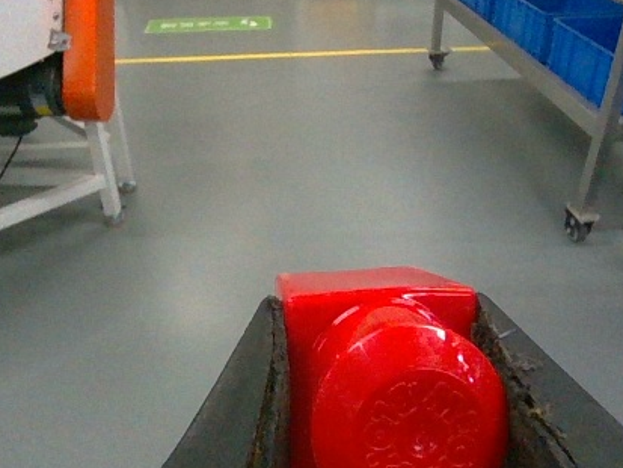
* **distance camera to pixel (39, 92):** 151 cm
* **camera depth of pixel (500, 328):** 9 cm
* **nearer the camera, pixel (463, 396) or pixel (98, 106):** pixel (463, 396)
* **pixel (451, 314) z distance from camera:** 9 cm
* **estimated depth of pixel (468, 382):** 8 cm
